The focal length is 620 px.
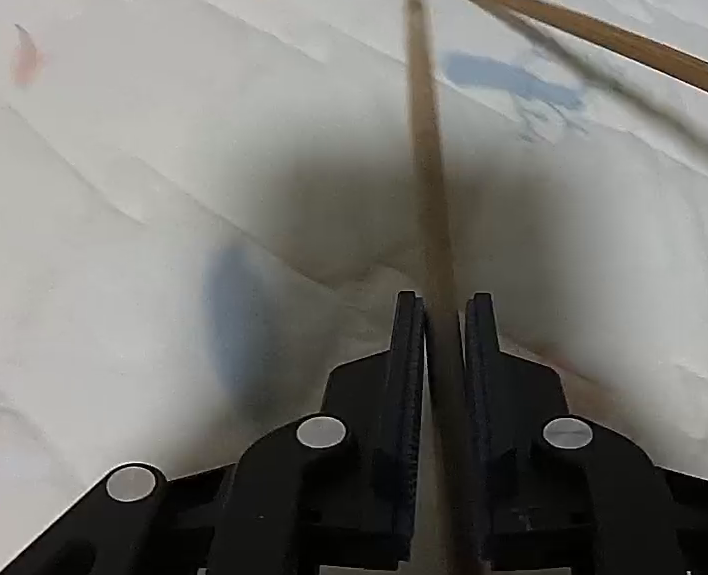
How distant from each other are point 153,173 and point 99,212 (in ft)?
0.063

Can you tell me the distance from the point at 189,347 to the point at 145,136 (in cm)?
6.8

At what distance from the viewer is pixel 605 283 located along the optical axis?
5.94 inches

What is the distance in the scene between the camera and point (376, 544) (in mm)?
75

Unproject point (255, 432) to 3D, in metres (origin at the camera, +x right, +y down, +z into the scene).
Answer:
(-0.023, 0.033, 0.137)

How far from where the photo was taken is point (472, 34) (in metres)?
0.191

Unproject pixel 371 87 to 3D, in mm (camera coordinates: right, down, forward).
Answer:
(5, -60, 179)

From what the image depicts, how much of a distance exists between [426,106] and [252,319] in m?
0.082

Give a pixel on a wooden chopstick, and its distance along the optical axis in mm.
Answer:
[425, 90], 180 mm

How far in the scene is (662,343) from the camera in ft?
0.470

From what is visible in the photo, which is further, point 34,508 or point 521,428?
point 34,508

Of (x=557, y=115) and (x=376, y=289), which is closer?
(x=376, y=289)

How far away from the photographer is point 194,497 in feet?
0.275

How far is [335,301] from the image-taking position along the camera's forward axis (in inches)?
5.93

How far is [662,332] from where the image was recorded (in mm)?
145

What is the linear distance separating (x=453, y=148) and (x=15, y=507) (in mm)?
153

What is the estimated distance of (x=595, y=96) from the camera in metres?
0.179
